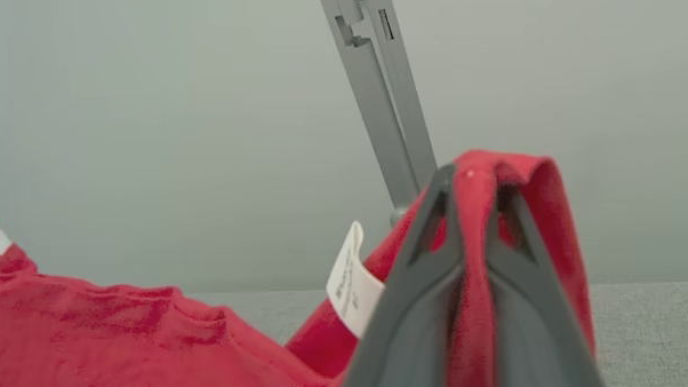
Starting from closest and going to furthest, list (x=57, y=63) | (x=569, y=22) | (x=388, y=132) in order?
(x=569, y=22) → (x=388, y=132) → (x=57, y=63)

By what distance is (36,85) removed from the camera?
83.1 centimetres

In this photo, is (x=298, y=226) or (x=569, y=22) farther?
(x=298, y=226)

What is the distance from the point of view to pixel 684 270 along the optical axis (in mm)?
643

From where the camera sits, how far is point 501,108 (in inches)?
24.00

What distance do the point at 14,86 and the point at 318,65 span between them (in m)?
0.46

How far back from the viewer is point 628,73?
0.54 metres

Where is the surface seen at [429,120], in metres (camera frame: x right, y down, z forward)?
(0.099, -0.084, 0.654)

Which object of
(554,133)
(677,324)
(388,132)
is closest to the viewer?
(677,324)

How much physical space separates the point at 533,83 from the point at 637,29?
120mm

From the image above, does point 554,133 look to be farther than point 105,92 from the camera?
No

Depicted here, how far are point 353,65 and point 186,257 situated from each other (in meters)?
0.45

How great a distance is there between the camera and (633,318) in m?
0.34

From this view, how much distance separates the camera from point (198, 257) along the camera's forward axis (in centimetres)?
92.7

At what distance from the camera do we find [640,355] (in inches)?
12.22

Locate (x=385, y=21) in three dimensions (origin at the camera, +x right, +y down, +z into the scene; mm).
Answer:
(44, -185, 600)

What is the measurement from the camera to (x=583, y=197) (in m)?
0.64

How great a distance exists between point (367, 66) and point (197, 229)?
0.40m

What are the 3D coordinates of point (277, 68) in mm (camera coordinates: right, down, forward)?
(-78, -148, 684)

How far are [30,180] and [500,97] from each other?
2.408ft

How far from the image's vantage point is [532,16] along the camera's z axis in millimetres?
538

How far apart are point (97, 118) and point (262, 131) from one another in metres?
0.24

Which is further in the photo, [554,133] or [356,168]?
[356,168]
